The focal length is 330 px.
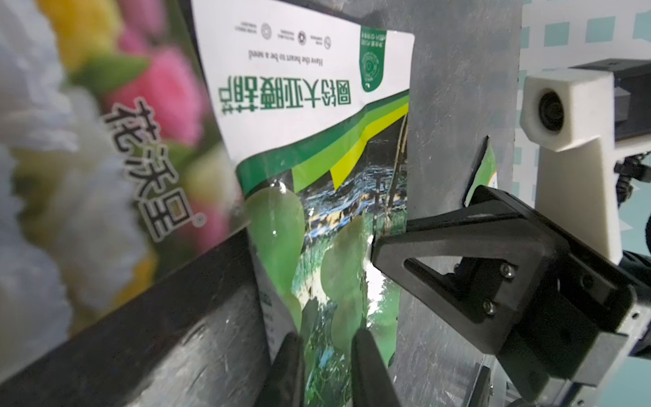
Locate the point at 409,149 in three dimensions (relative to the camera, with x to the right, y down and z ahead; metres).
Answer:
(0.052, -0.032, 0.202)

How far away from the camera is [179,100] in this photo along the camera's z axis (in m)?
0.083

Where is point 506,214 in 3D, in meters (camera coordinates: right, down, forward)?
(0.101, 0.005, 0.185)

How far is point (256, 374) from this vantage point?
12.4 cm

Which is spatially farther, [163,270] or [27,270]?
[163,270]

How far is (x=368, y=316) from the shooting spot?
18.5cm

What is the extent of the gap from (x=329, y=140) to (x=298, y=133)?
0.72 inches

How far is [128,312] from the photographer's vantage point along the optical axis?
0.084m

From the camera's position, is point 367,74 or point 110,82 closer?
point 110,82

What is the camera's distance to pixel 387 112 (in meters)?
0.166

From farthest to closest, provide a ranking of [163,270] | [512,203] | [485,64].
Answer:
1. [485,64]
2. [512,203]
3. [163,270]

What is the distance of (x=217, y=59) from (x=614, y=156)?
17.6cm

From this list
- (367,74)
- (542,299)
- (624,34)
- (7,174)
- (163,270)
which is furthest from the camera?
(624,34)

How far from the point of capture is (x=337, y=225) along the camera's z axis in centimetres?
14.7

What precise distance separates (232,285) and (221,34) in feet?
0.237

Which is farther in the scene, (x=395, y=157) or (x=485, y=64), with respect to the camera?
(x=485, y=64)

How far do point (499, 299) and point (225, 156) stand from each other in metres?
0.156

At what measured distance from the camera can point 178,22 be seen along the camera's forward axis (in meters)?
0.079

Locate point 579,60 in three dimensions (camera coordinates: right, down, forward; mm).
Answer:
(376, -198, 468)

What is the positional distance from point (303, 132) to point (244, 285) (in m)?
0.054

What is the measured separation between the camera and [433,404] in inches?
12.44

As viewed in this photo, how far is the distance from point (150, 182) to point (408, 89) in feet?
0.477

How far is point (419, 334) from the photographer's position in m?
0.261
